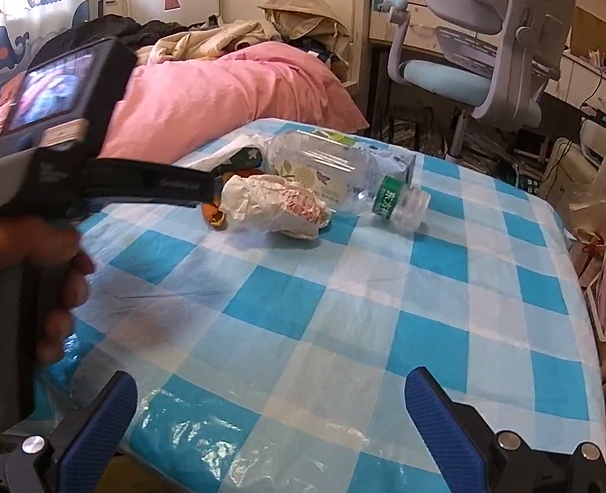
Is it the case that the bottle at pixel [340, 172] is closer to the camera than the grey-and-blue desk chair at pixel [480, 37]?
Yep
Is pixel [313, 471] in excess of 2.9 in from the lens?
Yep
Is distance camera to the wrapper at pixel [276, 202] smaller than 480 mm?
Yep
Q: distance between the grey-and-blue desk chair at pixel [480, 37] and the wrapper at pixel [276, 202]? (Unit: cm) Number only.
73.3
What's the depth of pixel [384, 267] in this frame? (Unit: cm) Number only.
26.5
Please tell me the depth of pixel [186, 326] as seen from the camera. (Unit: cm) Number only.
20.0
